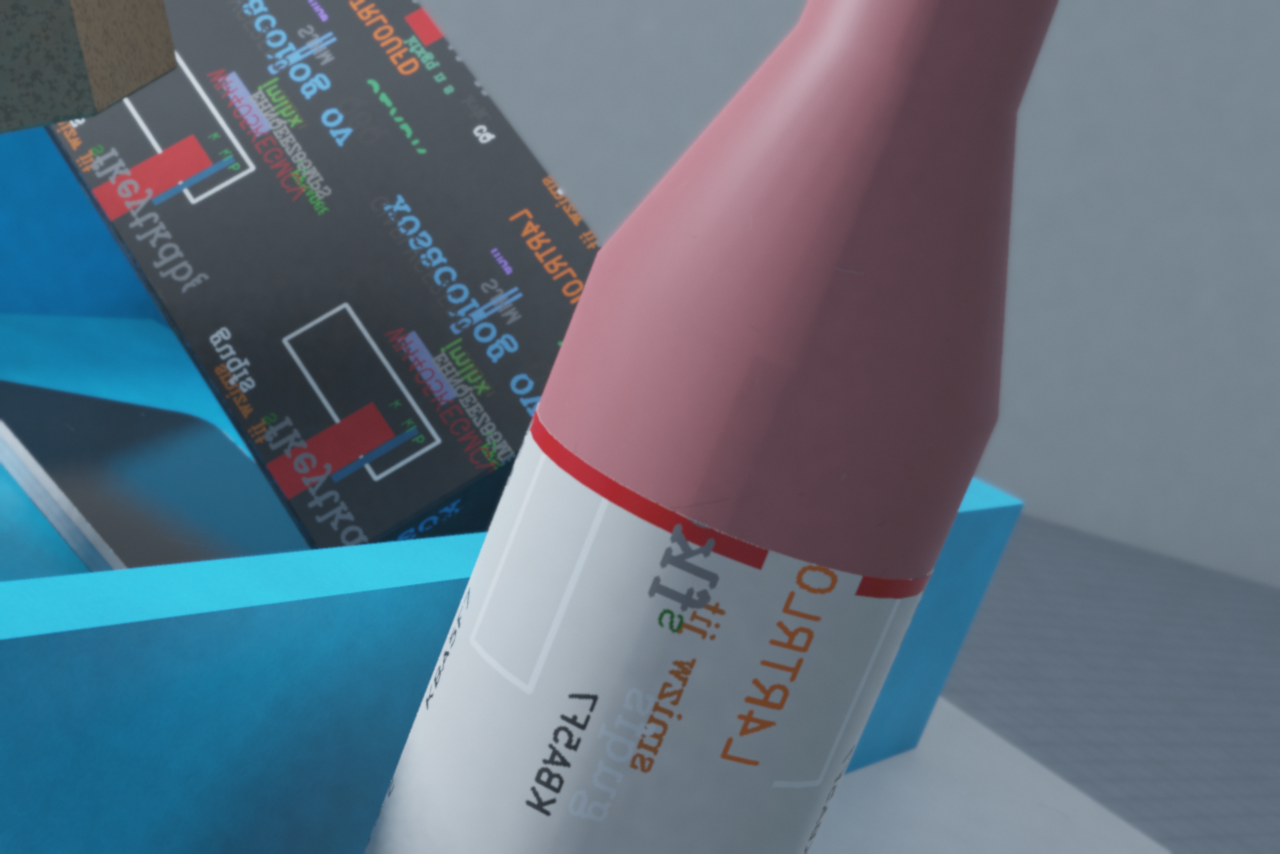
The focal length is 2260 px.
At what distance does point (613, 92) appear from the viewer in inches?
153.18

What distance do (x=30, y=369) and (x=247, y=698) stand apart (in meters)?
0.331

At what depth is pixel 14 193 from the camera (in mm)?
656

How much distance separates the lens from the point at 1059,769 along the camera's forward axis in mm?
2947

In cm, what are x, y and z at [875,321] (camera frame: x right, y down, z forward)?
(3.0, -1.3, 28.6)

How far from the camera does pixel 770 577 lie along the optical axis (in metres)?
0.291

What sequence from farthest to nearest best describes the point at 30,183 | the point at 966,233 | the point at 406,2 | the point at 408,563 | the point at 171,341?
the point at 171,341, the point at 30,183, the point at 406,2, the point at 408,563, the point at 966,233

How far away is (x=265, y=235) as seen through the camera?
0.520 m

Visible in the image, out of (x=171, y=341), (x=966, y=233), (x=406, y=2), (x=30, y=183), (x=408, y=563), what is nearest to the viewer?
(x=966, y=233)

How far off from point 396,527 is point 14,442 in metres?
0.117

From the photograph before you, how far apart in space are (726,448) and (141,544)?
0.256m

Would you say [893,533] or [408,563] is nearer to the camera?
[893,533]

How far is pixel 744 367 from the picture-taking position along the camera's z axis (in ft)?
0.936

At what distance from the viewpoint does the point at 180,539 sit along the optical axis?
52.3 centimetres

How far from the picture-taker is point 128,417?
59.6 cm

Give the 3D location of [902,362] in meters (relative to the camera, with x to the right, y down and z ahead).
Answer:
(0.033, -0.008, 0.288)

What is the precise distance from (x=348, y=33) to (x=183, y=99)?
4.2cm

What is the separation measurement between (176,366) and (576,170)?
3.254 metres

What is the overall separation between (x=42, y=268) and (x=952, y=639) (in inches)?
11.55

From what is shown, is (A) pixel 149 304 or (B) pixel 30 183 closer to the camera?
(B) pixel 30 183

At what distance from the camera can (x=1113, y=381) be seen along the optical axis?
14.589 ft

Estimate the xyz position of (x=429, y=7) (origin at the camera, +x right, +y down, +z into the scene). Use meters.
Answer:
(-0.348, -0.693, 3.732)

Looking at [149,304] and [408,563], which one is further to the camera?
[149,304]
